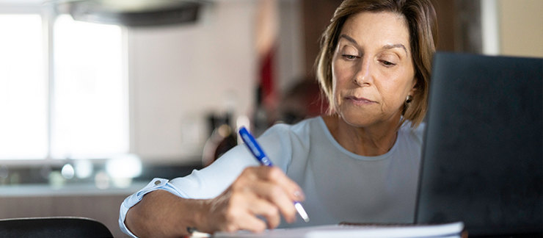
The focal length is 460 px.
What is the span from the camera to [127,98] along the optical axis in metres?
5.23

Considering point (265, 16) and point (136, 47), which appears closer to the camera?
point (265, 16)

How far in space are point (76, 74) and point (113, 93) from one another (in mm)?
452

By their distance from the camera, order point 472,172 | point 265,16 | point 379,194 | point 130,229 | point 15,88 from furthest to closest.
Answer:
point 15,88 → point 265,16 → point 379,194 → point 130,229 → point 472,172

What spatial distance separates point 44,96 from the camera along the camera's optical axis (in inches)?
202

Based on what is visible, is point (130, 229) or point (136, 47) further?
point (136, 47)

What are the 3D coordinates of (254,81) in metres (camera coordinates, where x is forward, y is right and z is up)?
(5.39, -0.19, 0.45)

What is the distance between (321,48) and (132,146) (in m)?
4.53

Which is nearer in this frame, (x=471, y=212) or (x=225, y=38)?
(x=471, y=212)

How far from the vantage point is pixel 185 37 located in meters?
5.29

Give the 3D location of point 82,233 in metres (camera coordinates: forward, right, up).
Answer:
(0.71, -0.30, -0.18)

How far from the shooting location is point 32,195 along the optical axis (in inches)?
85.6

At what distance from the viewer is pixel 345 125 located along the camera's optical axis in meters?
0.95

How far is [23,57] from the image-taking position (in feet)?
16.8

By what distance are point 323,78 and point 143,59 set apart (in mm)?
4546

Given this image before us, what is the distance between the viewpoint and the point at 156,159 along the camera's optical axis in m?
5.22

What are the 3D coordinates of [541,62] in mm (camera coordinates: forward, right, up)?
(537, 318, 67)

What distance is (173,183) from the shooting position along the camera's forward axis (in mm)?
705

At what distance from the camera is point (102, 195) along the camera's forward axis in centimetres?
213

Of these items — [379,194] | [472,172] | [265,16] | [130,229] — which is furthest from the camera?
[265,16]

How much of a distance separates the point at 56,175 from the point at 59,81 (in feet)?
6.35

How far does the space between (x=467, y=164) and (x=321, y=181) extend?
43cm

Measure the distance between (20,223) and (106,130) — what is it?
188 inches
